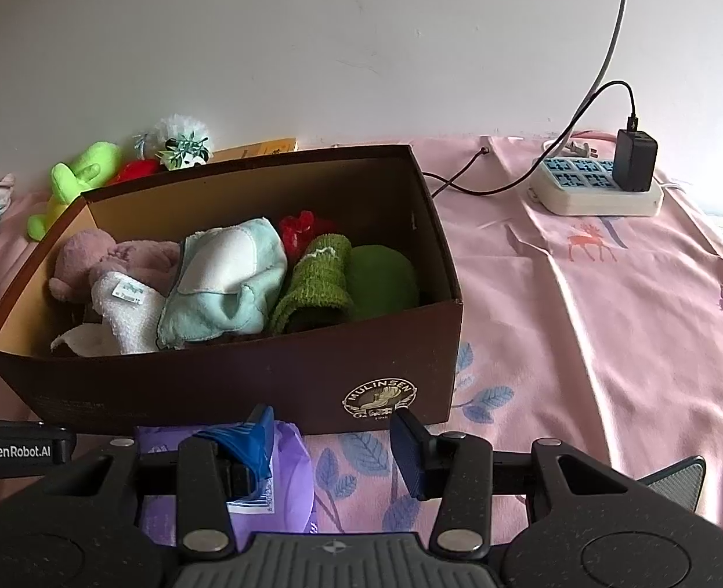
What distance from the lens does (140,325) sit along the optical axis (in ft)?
0.76

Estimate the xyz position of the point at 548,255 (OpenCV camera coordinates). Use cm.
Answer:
(18.0, -3.8, 38.9)

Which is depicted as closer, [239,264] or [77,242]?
[239,264]

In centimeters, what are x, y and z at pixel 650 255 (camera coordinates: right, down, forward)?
(30.9, -4.3, 38.7)

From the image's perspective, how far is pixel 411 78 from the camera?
561 mm

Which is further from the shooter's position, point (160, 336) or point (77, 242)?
point (77, 242)

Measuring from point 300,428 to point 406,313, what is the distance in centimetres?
11.0

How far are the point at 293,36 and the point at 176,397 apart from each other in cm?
50.5

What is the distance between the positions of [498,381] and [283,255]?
0.17 metres

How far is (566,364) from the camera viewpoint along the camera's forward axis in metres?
0.30

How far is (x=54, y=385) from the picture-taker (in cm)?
21.5

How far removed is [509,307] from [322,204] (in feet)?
0.62

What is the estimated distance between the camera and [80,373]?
201 mm

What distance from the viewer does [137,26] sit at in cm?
47.1

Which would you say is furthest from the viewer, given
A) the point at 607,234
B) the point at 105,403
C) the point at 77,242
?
the point at 607,234

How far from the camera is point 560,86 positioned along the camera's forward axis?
1.843 feet

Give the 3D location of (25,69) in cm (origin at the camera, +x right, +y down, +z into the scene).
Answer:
(-53.5, -37.5, 47.2)

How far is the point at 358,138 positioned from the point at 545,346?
0.43m

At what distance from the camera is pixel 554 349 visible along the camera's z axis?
1.030ft

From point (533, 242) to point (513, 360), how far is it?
0.15m

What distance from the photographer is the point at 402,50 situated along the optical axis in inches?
21.01

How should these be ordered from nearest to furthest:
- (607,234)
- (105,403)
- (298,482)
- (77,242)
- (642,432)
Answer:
(298,482) < (105,403) < (642,432) < (77,242) < (607,234)

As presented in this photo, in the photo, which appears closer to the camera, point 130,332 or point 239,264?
point 130,332
